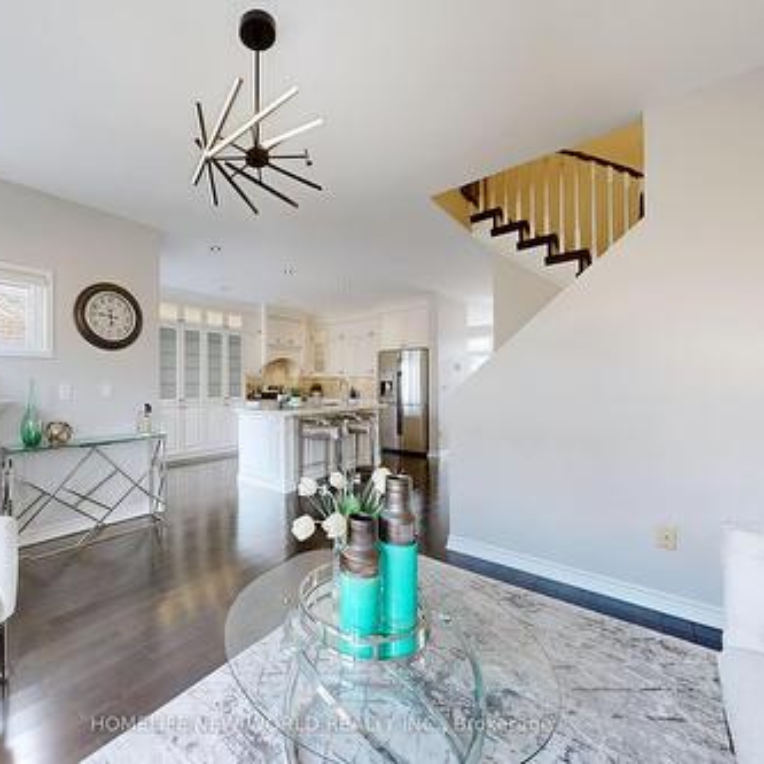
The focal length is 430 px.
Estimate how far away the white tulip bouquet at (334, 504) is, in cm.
133.8
